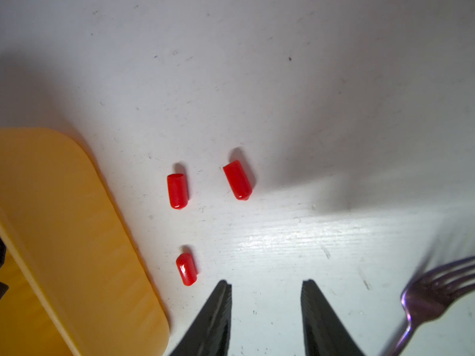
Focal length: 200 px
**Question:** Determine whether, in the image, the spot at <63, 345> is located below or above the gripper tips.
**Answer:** below

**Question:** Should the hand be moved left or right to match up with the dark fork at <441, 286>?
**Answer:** right

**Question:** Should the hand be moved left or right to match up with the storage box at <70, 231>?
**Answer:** left

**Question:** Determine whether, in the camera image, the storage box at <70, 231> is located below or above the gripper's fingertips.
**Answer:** above

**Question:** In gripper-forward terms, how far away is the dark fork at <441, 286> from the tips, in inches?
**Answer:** 0.5 inches

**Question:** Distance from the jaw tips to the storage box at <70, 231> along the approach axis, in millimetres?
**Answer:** 41 millimetres

